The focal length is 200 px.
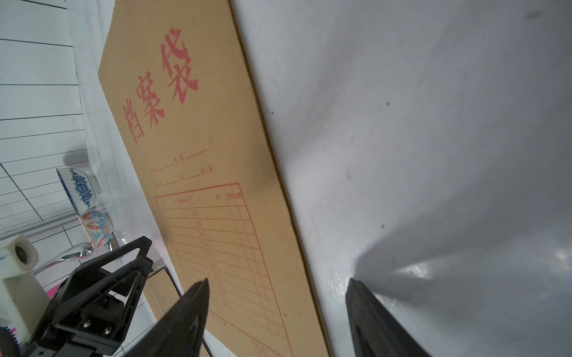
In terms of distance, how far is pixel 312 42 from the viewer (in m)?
0.077

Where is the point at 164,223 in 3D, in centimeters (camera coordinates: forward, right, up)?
(26.0, -14.7, -5.4)

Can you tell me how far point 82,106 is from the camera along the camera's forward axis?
1.218 feet

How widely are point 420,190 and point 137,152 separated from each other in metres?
0.280

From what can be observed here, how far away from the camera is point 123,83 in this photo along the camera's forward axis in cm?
20.6

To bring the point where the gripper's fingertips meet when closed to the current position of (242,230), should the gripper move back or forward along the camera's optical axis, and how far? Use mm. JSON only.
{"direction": "forward", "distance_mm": 53}

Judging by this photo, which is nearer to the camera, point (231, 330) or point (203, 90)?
point (203, 90)

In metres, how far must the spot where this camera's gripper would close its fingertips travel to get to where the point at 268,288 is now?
0.062

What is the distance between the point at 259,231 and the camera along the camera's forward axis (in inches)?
5.32

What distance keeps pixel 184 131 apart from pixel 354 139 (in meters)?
0.130

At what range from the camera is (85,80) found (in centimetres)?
30.4

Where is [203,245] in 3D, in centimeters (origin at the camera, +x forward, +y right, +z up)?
(20.1, -7.5, -6.3)

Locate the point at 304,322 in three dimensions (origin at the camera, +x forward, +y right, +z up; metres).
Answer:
(0.136, 0.018, -0.091)

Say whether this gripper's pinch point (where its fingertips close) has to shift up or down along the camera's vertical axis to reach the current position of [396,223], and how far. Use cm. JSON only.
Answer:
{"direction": "up", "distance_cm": 3.4}

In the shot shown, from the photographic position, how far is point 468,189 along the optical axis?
62 mm

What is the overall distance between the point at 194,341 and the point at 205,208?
0.346 ft

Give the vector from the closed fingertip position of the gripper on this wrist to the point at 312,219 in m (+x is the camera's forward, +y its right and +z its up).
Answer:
(0.010, 0.018, 0.030)

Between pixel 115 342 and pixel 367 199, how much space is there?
0.287m

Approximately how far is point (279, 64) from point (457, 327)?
0.122 metres

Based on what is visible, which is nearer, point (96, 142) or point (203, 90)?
point (203, 90)

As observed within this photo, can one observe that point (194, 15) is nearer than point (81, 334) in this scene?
Yes

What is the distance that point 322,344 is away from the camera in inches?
5.11

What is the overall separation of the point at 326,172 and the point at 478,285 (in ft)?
0.207

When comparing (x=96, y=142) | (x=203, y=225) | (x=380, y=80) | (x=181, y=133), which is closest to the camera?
(x=380, y=80)

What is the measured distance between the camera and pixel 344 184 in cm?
8.7

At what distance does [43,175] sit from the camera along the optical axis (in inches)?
19.30

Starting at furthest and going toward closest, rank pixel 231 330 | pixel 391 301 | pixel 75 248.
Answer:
pixel 75 248
pixel 231 330
pixel 391 301
